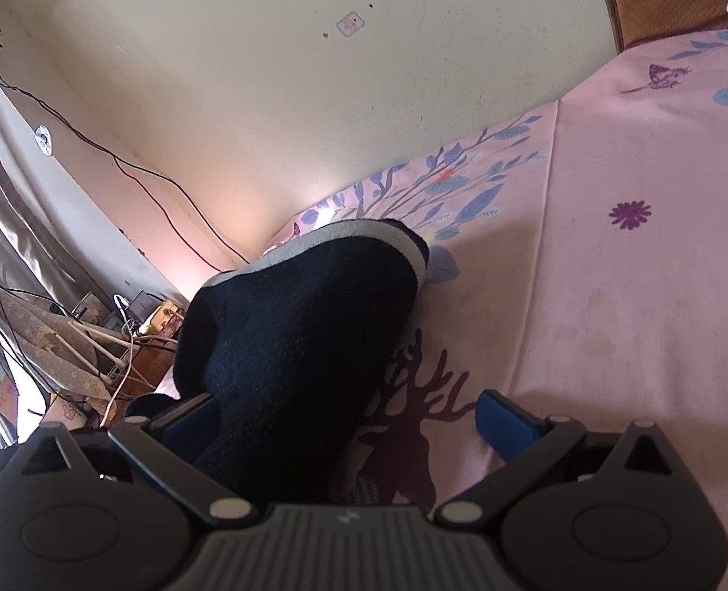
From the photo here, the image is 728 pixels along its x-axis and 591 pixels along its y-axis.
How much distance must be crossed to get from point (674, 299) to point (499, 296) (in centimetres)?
9.0

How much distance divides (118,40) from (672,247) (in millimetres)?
785

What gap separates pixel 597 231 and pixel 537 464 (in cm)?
15.4

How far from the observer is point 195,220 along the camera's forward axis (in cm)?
73.8

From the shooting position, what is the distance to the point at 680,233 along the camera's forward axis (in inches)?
5.11

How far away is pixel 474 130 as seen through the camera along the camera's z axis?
0.376m

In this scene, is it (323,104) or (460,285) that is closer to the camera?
(460,285)

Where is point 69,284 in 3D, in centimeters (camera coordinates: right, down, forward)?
(-82.0, -4.3, 86.7)

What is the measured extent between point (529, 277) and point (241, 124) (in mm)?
496

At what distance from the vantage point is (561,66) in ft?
0.932

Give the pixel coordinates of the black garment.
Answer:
(303, 335)

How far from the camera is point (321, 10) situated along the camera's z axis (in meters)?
0.359

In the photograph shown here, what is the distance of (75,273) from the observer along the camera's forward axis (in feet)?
2.793

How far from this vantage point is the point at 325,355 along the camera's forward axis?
0.515 feet

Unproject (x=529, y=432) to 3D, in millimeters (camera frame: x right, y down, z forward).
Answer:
(43, 35, 91)

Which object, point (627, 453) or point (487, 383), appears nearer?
point (627, 453)

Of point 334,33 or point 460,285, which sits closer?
point 460,285

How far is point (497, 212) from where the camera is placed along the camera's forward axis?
25.9 centimetres
